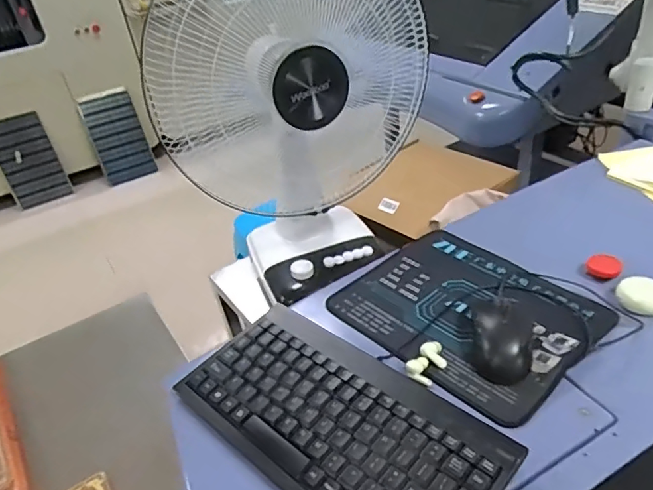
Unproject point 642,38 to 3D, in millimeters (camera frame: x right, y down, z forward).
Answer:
(522, -340, 856)

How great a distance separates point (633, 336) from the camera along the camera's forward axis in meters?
0.509

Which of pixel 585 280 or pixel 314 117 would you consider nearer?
pixel 585 280

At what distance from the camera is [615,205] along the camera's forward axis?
0.704 meters

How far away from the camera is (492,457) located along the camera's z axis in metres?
0.390

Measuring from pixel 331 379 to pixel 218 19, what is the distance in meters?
0.635

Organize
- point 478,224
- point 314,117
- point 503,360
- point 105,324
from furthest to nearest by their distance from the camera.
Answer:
point 105,324
point 314,117
point 478,224
point 503,360

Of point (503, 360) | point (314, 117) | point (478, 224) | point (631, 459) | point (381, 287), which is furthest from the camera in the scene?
point (314, 117)

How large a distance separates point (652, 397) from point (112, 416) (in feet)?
3.553

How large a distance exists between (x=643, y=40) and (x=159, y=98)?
80.3 centimetres

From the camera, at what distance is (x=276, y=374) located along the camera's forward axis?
490mm

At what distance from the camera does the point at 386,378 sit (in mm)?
468

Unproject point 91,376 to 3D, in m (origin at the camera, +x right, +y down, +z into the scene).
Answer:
(-0.515, 0.290, 1.113)

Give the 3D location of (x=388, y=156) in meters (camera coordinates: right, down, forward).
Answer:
(0.124, -0.174, 1.020)

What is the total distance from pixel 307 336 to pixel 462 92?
1247 millimetres

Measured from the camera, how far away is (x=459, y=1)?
2.067 meters

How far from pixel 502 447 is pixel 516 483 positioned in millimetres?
30

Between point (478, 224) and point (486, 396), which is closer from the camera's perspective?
point (486, 396)

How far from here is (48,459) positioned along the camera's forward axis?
1.105 metres

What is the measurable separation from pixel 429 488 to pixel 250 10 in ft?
2.711

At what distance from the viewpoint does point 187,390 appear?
500 mm

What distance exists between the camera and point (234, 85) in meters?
1.316

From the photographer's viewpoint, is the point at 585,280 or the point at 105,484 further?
the point at 105,484
